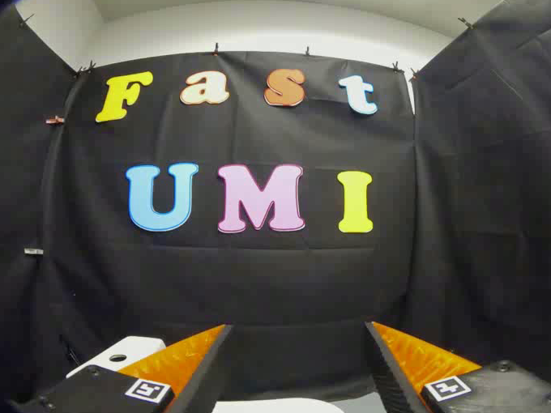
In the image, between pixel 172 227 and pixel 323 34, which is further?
pixel 323 34

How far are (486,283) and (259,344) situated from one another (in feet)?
3.120

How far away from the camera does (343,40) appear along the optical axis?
4.386ft

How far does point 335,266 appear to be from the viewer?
1.054 metres

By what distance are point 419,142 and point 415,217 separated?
453 millimetres

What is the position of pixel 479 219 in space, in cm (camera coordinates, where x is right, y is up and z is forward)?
(77.4, -5.2, 79.8)

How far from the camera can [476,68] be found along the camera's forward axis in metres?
0.761

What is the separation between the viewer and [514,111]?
24.03 inches

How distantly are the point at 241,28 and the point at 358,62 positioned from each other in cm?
75.5

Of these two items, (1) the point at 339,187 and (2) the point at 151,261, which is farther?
(1) the point at 339,187

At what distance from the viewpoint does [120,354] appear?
0.508 metres

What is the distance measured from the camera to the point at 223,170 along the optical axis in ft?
3.512

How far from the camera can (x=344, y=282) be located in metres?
1.048

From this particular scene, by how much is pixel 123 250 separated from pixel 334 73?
1.416 meters

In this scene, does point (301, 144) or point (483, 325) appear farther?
point (301, 144)

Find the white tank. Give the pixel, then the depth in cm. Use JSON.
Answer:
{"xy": [122, 355], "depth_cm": 50.7}

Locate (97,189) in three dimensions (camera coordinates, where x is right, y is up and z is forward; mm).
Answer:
(-798, 92, 991)

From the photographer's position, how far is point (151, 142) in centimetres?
105.9
